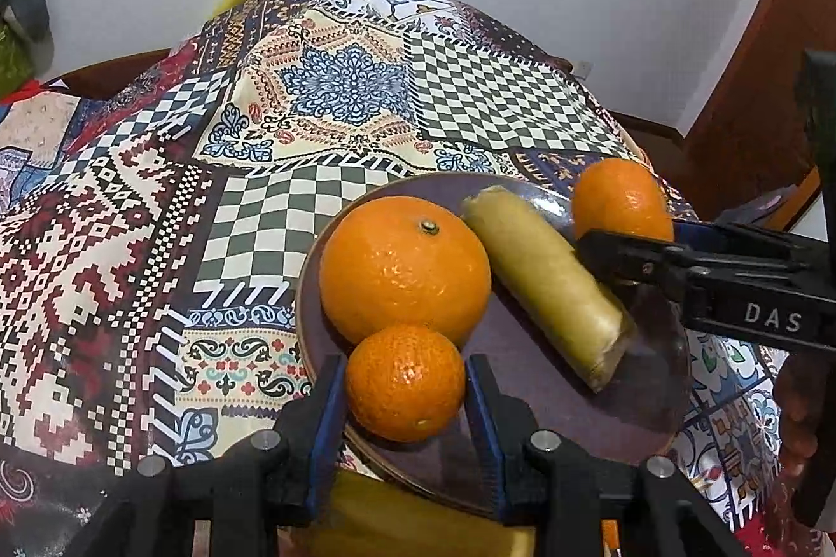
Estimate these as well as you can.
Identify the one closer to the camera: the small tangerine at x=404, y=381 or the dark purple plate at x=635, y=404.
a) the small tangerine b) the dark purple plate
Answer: a) the small tangerine
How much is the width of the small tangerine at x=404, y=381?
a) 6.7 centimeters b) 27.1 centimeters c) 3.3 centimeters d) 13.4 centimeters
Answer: c) 3.3 centimeters
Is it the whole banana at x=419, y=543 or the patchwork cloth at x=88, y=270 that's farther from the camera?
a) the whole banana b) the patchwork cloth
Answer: b) the patchwork cloth
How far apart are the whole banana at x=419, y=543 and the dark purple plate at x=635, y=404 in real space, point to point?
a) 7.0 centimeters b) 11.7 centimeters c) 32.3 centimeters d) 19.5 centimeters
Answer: b) 11.7 centimeters
